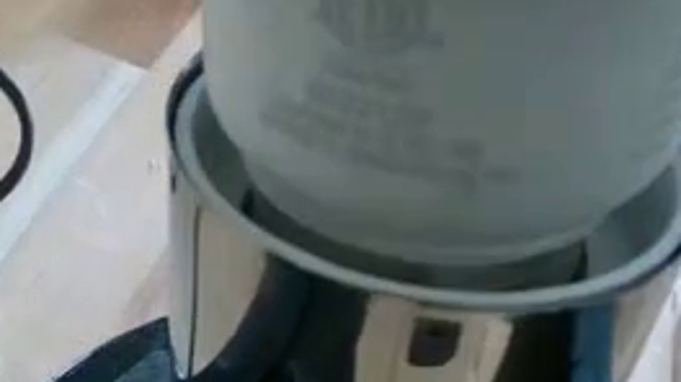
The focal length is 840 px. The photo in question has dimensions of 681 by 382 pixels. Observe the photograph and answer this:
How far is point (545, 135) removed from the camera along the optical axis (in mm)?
59

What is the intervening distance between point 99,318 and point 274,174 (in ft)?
0.553

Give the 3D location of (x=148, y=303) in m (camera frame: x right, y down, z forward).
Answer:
(-0.053, 0.031, 0.226)

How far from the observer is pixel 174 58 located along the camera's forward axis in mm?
303

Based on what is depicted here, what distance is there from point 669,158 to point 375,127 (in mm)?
26

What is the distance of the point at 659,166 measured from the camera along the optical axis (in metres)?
0.068

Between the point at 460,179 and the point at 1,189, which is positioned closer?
the point at 460,179

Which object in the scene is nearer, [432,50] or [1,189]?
[432,50]

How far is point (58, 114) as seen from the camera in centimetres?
26.6

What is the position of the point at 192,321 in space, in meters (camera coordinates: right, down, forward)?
(-0.013, 0.011, 0.071)

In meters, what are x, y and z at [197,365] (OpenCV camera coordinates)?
(-0.013, 0.016, 0.073)

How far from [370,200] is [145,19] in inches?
10.68

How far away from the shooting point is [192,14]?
12.81 inches

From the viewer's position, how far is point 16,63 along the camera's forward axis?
27.8 centimetres

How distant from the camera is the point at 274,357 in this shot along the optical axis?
0.066 m

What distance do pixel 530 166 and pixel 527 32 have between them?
0.011 meters

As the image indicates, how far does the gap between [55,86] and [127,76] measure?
0.085 ft

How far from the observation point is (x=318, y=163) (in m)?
0.062

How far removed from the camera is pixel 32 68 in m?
0.278
